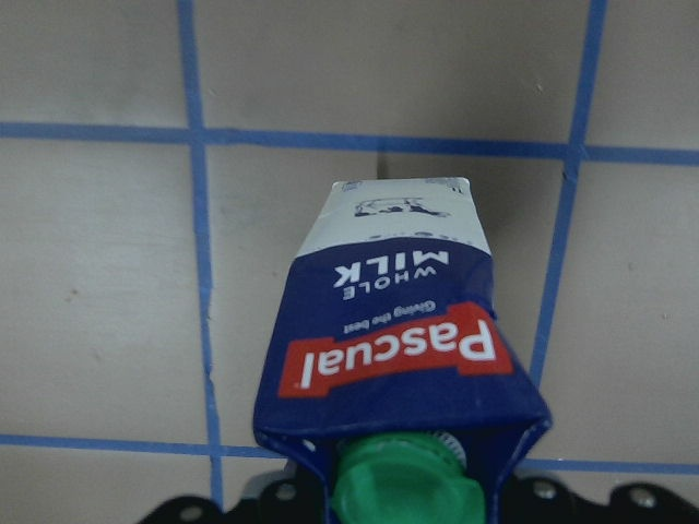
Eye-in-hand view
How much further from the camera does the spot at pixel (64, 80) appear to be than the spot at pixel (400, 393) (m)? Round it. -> 0.18
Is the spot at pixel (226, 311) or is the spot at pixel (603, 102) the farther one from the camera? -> spot at pixel (226, 311)
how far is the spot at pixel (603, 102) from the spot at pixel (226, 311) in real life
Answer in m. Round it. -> 0.28
